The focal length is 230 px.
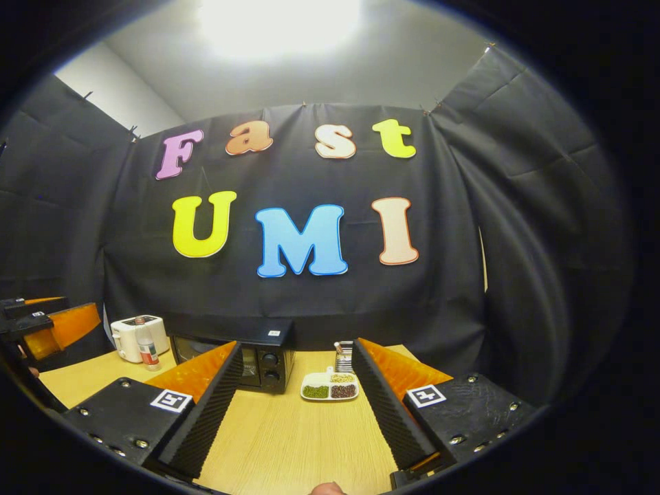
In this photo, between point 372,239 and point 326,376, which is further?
point 372,239

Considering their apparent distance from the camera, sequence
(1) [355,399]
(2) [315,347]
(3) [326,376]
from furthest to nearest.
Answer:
(2) [315,347] → (3) [326,376] → (1) [355,399]

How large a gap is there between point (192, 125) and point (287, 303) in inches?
49.89

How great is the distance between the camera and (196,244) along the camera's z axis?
791 millimetres

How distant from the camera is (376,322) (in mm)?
789

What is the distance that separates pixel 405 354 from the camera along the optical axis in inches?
27.13

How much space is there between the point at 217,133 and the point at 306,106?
1.703 feet

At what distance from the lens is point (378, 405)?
85mm

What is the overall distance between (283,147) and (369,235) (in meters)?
0.59

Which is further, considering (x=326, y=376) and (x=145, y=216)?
(x=145, y=216)

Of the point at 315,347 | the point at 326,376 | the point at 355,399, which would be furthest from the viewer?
the point at 315,347

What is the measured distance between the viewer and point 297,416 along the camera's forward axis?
0.35m

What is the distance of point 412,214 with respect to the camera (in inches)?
33.97

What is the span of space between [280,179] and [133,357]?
0.97 metres

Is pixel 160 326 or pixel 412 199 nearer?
pixel 160 326

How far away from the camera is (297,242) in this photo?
818 mm

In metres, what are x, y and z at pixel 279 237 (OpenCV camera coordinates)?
(-0.190, -0.043, 0.818)

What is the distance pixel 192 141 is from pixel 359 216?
100.5 cm

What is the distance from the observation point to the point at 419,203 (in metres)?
0.87

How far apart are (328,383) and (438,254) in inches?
26.64

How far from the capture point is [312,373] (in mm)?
561

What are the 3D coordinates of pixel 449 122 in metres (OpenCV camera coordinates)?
(0.664, -0.724, 0.841)

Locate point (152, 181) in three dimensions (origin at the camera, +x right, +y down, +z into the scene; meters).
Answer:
(-0.922, -0.420, 0.836)
